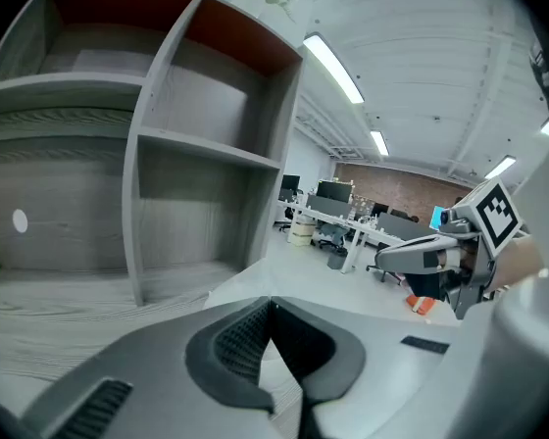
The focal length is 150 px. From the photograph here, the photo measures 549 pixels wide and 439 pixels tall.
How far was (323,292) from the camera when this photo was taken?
60.24 inches

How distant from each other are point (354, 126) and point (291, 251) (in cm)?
311.0

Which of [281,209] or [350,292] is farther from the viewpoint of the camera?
[281,209]

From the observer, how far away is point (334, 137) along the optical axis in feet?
11.899

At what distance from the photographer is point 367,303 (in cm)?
143.9

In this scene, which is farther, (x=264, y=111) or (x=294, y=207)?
(x=294, y=207)

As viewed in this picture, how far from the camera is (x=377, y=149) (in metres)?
3.408

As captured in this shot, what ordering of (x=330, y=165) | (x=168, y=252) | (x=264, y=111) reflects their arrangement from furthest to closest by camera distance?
(x=330, y=165), (x=264, y=111), (x=168, y=252)

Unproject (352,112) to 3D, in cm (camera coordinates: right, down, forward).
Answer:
(152.8, -210.6, 237.0)

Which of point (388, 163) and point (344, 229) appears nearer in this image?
point (344, 229)

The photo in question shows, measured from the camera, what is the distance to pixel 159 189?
0.256m

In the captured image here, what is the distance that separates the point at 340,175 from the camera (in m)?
4.829

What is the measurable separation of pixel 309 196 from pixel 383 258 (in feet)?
8.237

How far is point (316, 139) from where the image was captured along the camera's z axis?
146.61 inches

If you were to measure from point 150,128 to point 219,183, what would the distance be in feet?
0.698

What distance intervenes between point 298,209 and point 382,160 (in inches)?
140.90

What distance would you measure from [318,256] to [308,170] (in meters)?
2.652

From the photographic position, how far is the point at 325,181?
2.405 metres

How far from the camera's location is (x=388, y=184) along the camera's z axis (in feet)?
12.715

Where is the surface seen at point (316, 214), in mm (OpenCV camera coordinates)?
(698, -93, 2427)

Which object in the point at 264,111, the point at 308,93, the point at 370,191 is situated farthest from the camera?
the point at 370,191

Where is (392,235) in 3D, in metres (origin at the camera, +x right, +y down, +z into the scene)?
(1.515, 0.191, 1.609)

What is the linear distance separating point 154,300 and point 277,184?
326 millimetres
